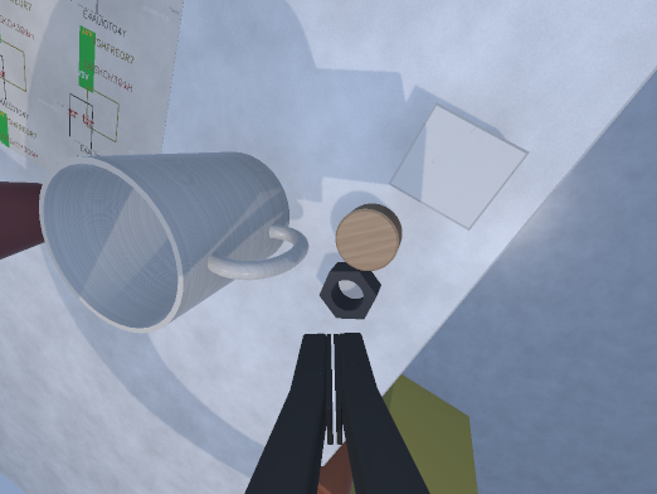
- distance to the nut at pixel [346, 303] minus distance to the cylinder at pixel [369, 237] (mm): 36
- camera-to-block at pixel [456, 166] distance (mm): 165
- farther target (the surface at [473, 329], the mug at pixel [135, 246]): surface at [473, 329]
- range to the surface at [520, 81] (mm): 172
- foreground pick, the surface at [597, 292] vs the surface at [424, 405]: surface at [597, 292]
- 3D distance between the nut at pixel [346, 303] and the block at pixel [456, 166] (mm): 125
